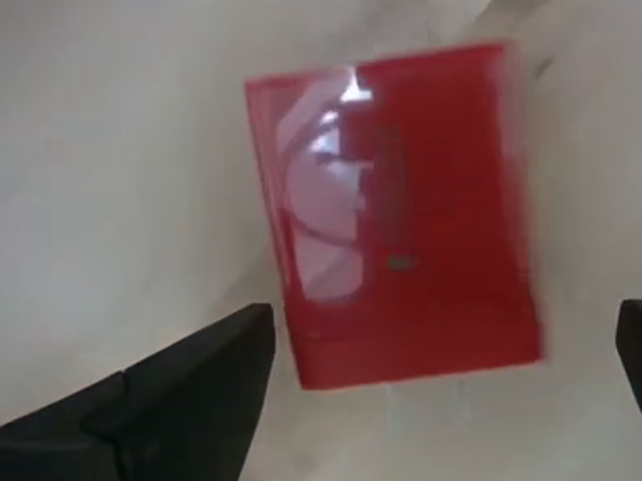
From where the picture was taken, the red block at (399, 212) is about 9.3cm away.
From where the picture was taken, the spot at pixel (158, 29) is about 11.6cm away.
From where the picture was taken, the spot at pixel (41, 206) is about 12.8cm away.
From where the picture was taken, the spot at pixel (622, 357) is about 9.9cm away.
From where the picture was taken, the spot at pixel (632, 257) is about 10.6cm away.
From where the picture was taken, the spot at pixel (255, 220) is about 12.0cm away.
